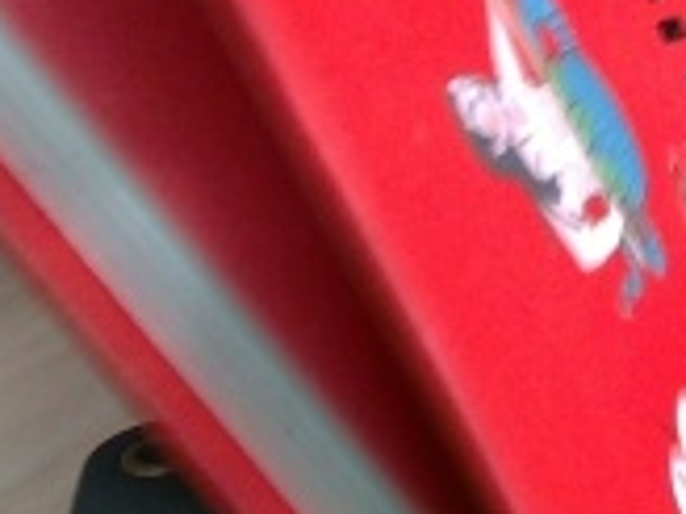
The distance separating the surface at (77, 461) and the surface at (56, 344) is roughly 2 cm.
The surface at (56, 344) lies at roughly 17 cm from the camera.
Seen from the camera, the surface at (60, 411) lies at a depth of 16 cm.
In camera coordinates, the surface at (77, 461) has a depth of 16 cm.
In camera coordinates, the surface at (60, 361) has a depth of 17 cm.
